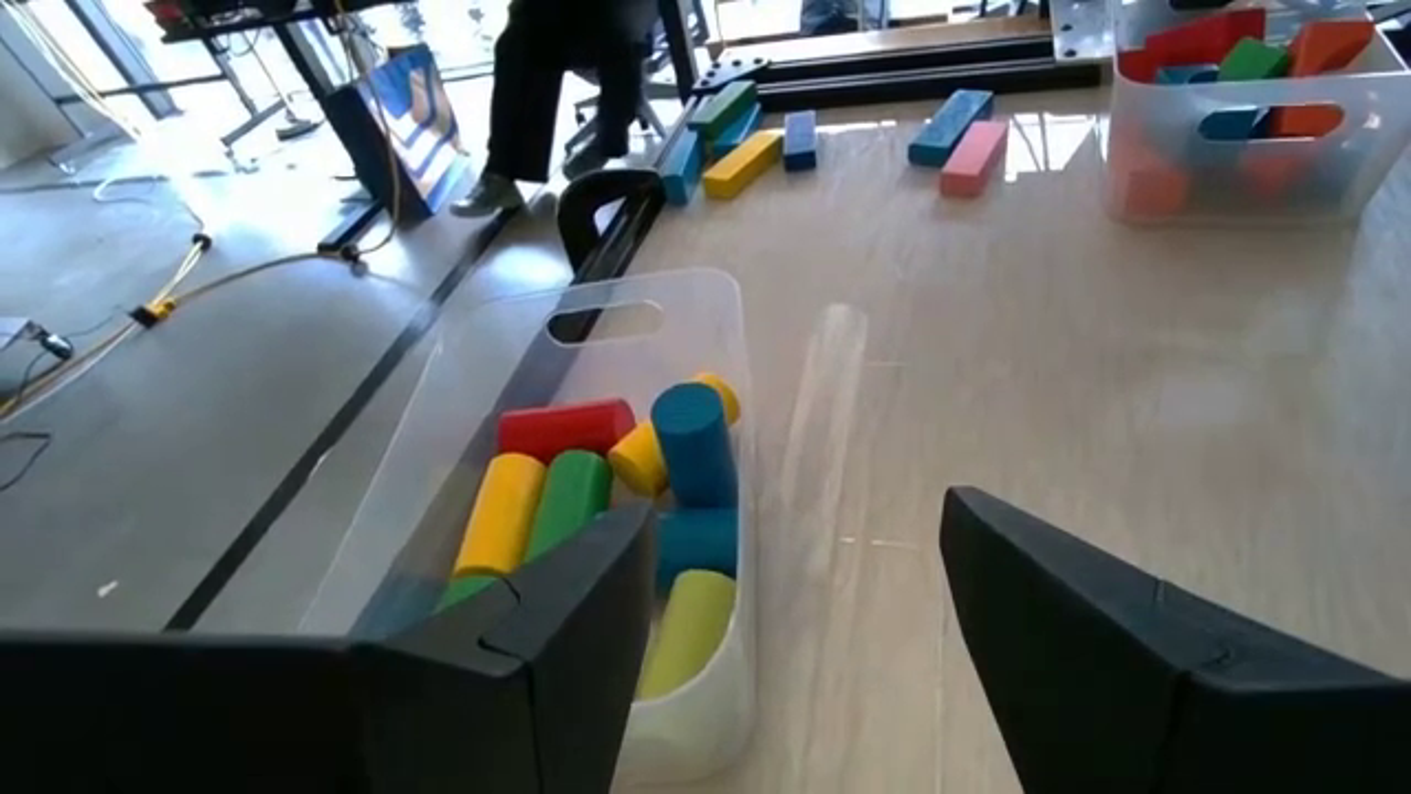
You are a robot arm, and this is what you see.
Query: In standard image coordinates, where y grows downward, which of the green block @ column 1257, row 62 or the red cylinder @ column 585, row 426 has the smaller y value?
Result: the green block
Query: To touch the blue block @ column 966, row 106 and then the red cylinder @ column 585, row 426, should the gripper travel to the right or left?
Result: left
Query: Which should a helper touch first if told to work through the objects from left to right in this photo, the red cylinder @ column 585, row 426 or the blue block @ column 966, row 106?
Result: the red cylinder
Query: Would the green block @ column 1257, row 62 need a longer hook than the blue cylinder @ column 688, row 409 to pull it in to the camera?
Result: yes
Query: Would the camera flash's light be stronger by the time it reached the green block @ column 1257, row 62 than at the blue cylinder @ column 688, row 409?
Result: no
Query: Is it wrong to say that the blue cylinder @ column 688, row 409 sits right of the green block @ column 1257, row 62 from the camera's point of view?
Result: yes
